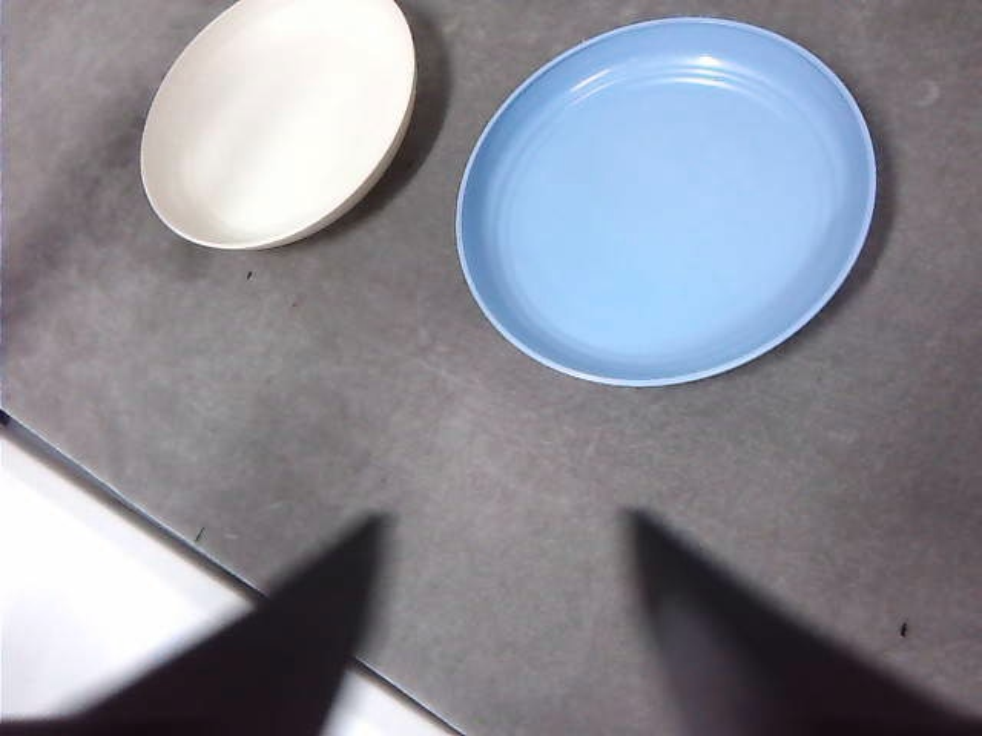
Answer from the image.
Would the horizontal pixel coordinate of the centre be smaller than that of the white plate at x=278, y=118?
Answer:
no
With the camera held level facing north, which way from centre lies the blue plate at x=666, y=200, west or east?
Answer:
east
